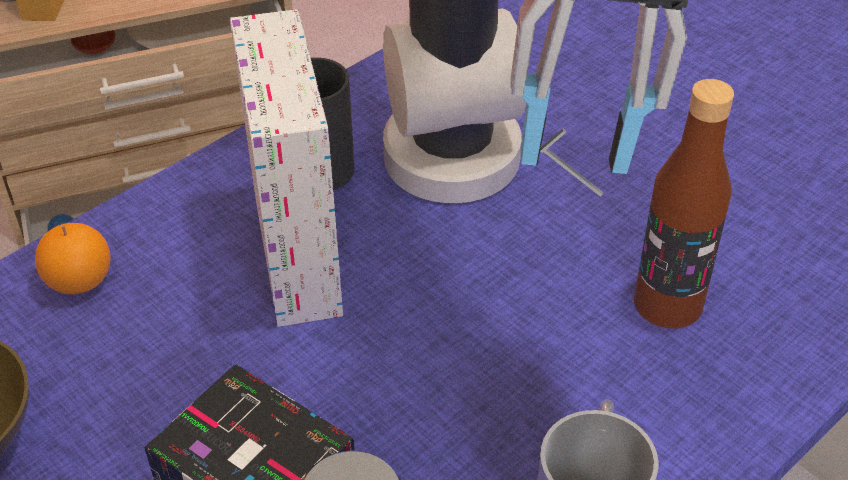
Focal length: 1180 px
### Not the pixel distance, the real one: how far is the bottle at 687,214 from the box at 289,165? Round it.
0.31 m

### In the actual world, the hex key at 545,149 is how far from the point at 653,225? Round it.
0.22 m

### Estimate the extra distance from the camera to the box at 289,165 compared with the hex key at 545,149. Round it.
0.12 m

### At what distance from the camera does the bottle at 687,214 appear? Round it.
0.91 m

### From this vantage point, how far off is the mug at 597,448? Round it.
0.84 m

### Camera distance of the point at 96,95? Round it.
2.04 m

### whats closer to the camera the point at 529,151 or the point at 444,115
the point at 529,151

